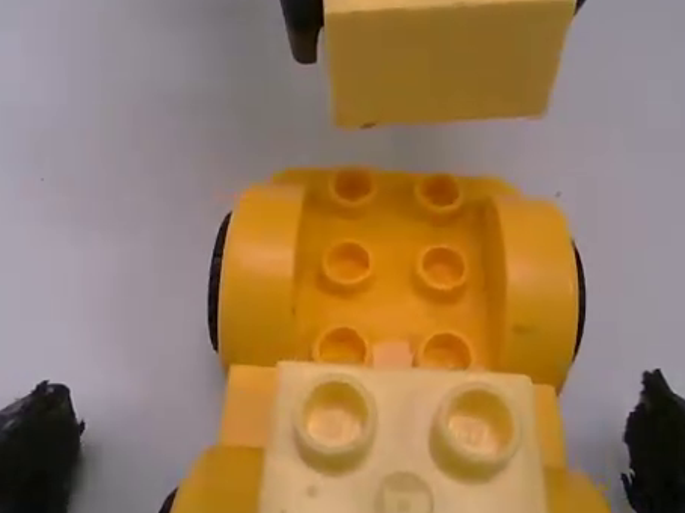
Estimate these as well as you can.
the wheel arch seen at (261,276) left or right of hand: left
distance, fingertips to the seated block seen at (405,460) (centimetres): 3
